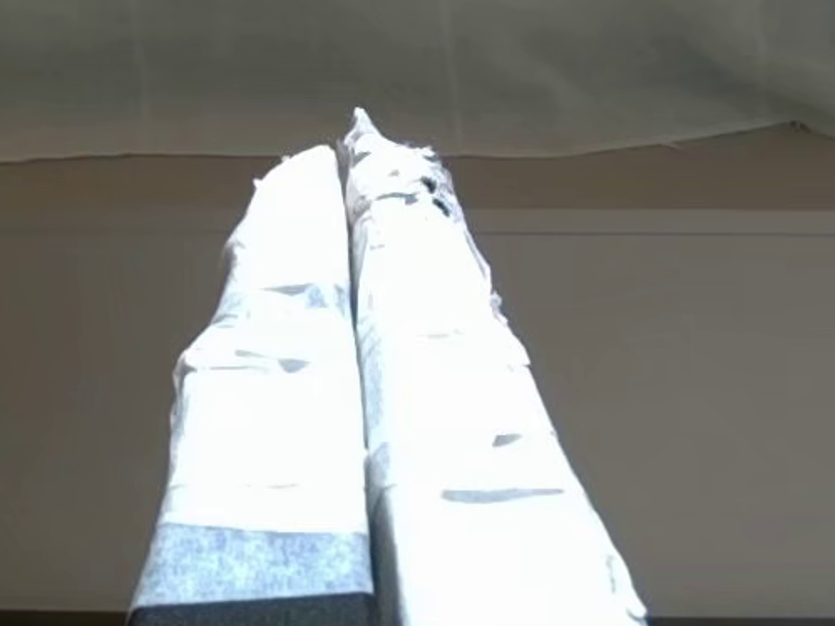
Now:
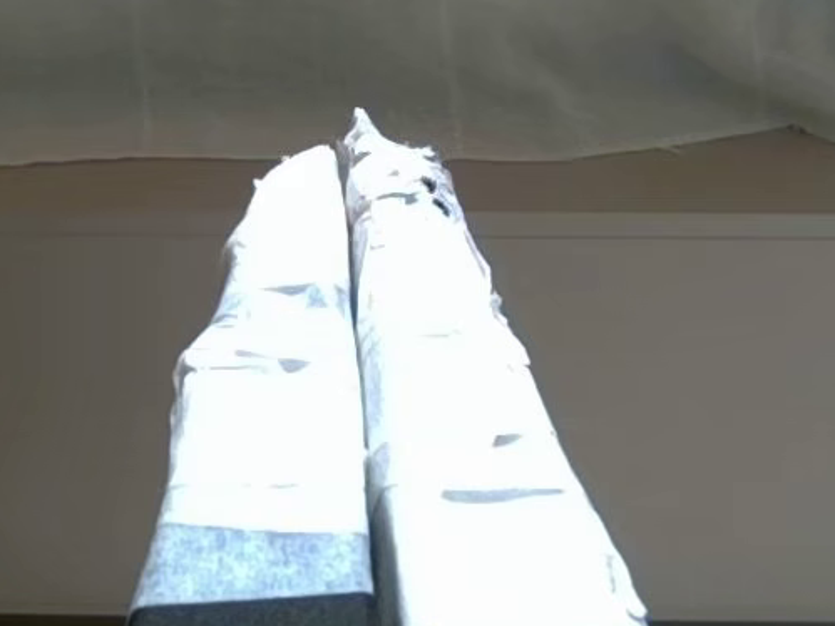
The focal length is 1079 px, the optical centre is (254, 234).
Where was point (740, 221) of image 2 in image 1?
[742, 218]
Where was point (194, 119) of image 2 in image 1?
[194, 116]
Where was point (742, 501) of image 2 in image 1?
[743, 498]
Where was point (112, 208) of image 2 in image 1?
[112, 205]
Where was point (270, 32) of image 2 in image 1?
[270, 28]
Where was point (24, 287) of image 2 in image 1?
[23, 284]
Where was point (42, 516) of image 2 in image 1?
[42, 513]
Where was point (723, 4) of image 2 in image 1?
out of view
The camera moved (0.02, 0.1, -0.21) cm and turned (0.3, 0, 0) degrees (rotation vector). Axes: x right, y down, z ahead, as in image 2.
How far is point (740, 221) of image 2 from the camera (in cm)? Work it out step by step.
Match in image 1: (742, 218)
Lens distortion: small
Without the rotation = (742, 218) rotated by (-0.3, 0, 0) degrees = (742, 224)
Shift in y = 224 - 221 = 3 px, too small to triangulate
Estimated depth ≈ 47.5 cm
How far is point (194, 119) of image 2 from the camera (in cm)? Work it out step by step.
Match in image 1: (194, 116)
Lens distortion: small
Without the rotation = (194, 116) rotated by (-0.3, 0, 0) degrees = (194, 122)
Shift in y = 122 - 119 = 3 px, too small to triangulate
Estimated depth ≈ 51.2 cm
